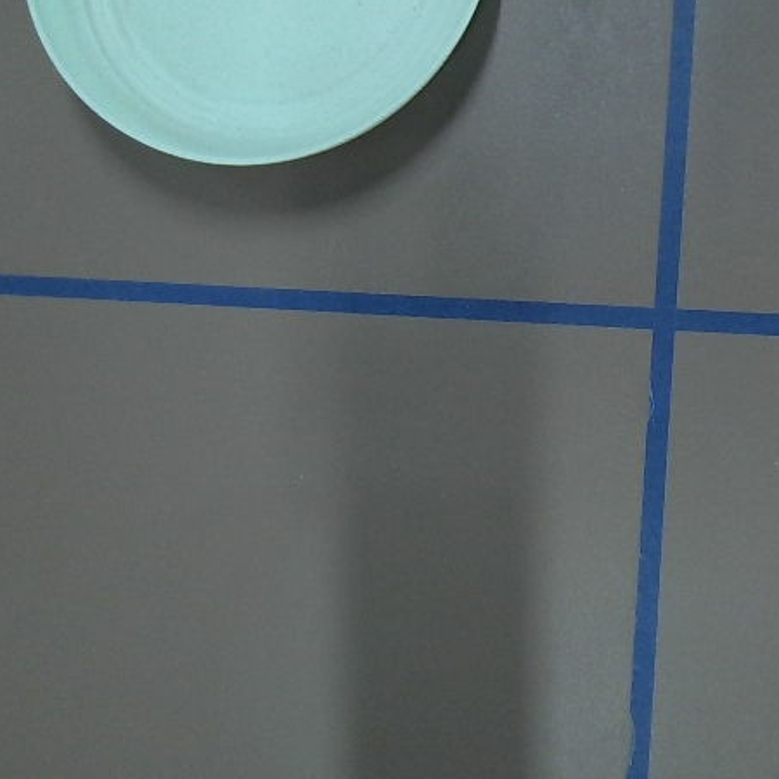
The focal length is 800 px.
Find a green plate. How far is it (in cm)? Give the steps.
Position in the image: (224, 56)
Edges: (51, 56), (447, 56)
Size in the image = 447 − 51 = 396 px
Physical size ≈ 18.9 cm
Distance = focal length × physical size ÷ size in the image = 800 × 18.9 ÷ 396 = 38.2 cm
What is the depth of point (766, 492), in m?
0.369
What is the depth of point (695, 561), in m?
0.371
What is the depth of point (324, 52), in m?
0.389
